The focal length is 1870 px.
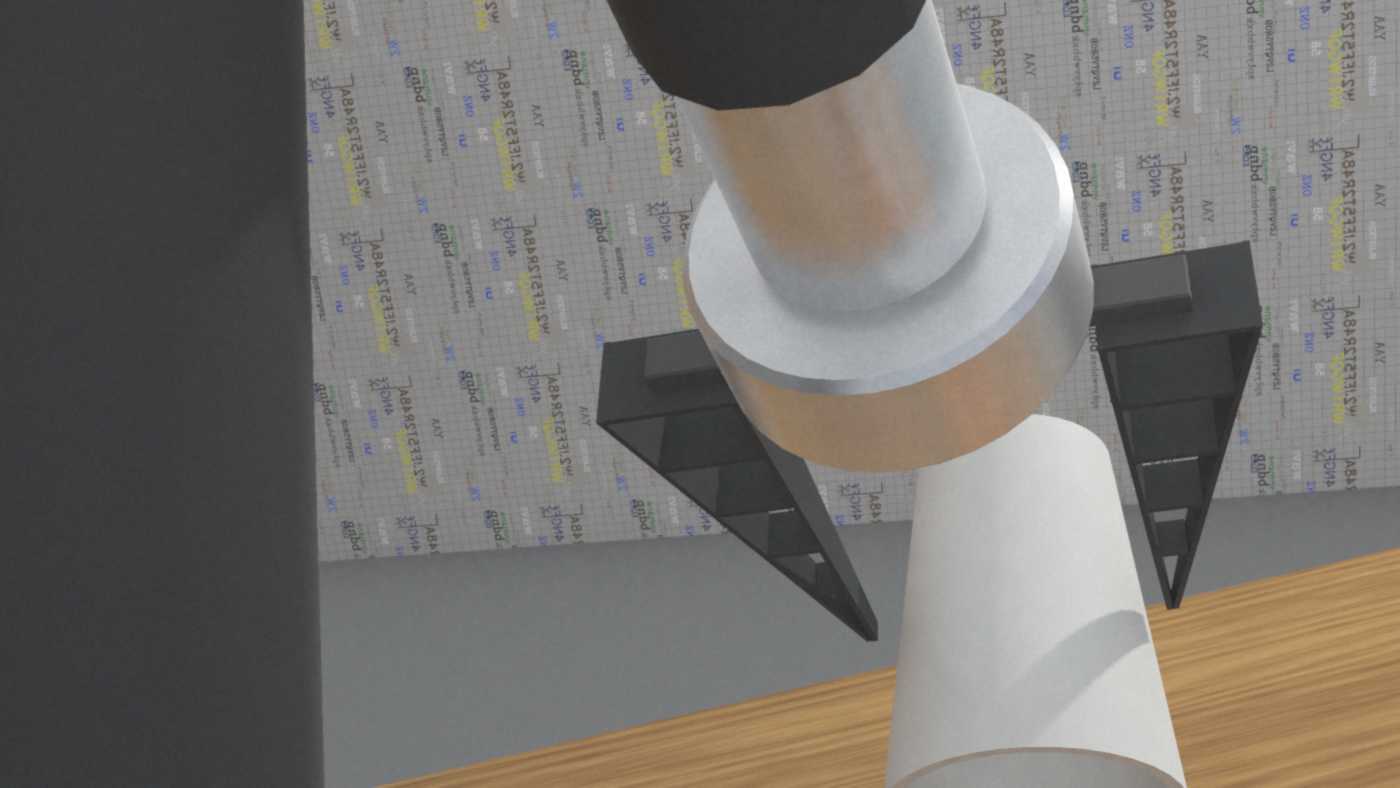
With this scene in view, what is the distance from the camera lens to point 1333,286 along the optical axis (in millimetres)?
2996

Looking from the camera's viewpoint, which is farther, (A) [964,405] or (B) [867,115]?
(A) [964,405]

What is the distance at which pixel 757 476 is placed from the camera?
43.1 centimetres

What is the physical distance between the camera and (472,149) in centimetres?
306.5

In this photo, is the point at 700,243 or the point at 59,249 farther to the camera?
the point at 700,243

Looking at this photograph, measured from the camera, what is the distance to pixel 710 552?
10.499 ft

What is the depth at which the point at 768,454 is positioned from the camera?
404mm

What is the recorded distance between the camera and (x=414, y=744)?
271.5cm

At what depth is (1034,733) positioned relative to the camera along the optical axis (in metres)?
0.427

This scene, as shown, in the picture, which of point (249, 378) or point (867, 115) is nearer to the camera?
point (249, 378)

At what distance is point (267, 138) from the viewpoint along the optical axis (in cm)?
22.2

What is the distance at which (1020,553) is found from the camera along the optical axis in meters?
0.460

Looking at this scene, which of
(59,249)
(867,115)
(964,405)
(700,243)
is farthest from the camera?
(700,243)

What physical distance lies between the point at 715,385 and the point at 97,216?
7.72 inches

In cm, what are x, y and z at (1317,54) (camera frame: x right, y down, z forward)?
(94.7, -52.1, 286.9)

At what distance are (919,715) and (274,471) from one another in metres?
0.253

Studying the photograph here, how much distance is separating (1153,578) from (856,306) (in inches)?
105.30

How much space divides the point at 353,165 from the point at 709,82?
288.4 centimetres

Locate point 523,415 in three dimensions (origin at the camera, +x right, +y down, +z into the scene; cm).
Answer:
(-30.4, 3.7, 322.6)

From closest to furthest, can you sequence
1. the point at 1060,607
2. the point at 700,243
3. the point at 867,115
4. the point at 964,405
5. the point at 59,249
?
1. the point at 59,249
2. the point at 867,115
3. the point at 964,405
4. the point at 700,243
5. the point at 1060,607

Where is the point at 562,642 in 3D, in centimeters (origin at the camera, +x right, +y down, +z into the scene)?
(-21.7, 39.3, 295.7)

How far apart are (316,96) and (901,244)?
2.851 meters

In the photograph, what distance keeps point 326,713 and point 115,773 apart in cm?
270.1
